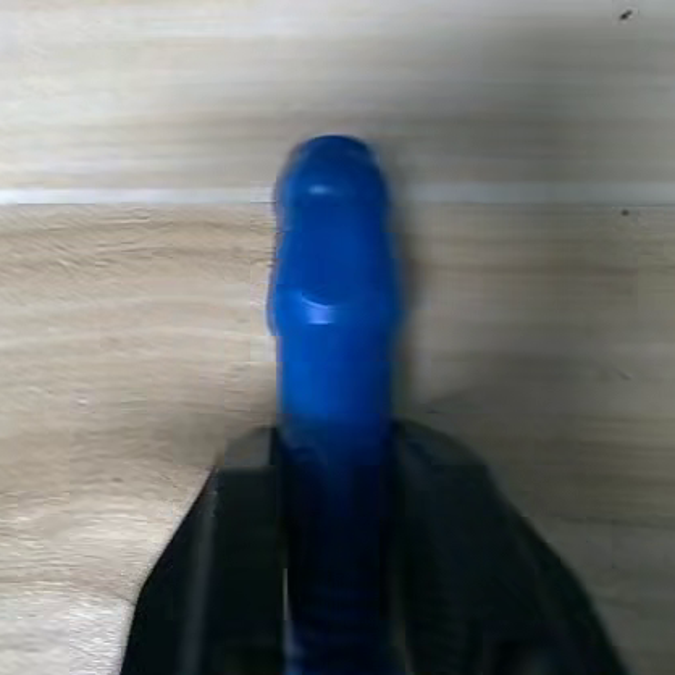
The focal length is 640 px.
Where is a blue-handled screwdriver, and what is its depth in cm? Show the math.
Pixel: (333, 406)
Edge pixels: (280, 431), (391, 431)
Span in the image = 391 - 280 = 111 px
True span ≈ 1.6 cm
Distance from the camera = focal length × true span / span in the image = 640 × 1.6 / 111 = 9.2 cm
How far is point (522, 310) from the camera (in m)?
0.11
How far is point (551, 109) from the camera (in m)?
0.12
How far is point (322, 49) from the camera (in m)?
0.13
